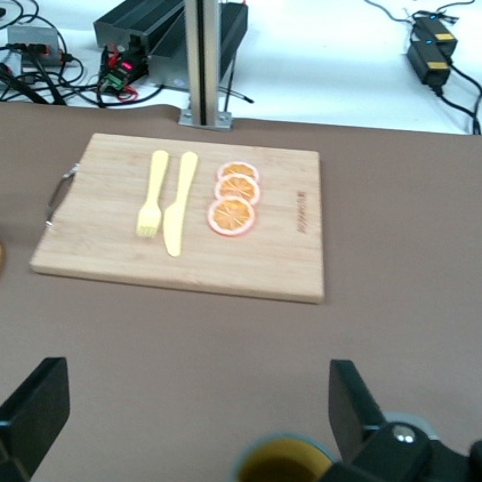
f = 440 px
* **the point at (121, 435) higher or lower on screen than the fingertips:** lower
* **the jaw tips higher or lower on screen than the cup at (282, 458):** higher
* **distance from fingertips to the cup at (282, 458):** 18.5 centimeters
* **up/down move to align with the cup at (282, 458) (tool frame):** down 11.8 centimeters
